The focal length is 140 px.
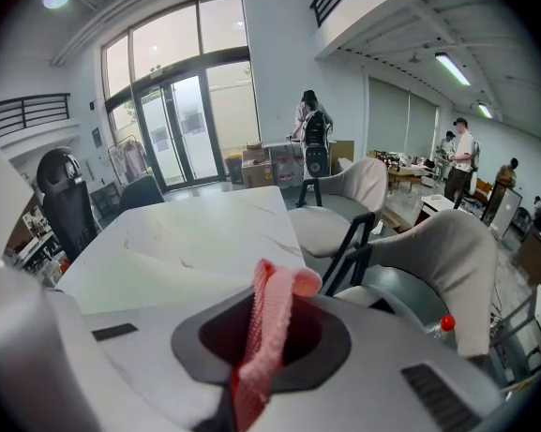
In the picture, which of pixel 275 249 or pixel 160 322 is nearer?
pixel 160 322

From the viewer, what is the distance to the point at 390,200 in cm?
222.7

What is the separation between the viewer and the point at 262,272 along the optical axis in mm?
82

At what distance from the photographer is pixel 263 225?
30.3cm

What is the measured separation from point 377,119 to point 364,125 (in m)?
0.48

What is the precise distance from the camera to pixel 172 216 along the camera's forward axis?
0.39 m

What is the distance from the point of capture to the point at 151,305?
6.09 inches

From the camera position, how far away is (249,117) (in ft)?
8.27

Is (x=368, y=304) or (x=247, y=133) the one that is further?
(x=247, y=133)

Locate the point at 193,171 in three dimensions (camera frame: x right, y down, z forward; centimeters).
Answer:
(-176.4, -104.3, 293.1)

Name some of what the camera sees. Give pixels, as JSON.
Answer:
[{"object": "pink cloth", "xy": [268, 333]}]

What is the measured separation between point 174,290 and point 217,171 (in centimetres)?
322.5

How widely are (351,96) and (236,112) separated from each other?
239.6cm

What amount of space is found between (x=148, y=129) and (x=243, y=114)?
7.045 ft

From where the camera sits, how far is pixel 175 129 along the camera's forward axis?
2370mm

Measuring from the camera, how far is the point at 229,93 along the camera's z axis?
2221 mm

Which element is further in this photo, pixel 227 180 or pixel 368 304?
pixel 227 180

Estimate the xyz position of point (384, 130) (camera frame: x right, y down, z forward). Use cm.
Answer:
(286.0, -211.3, 267.8)
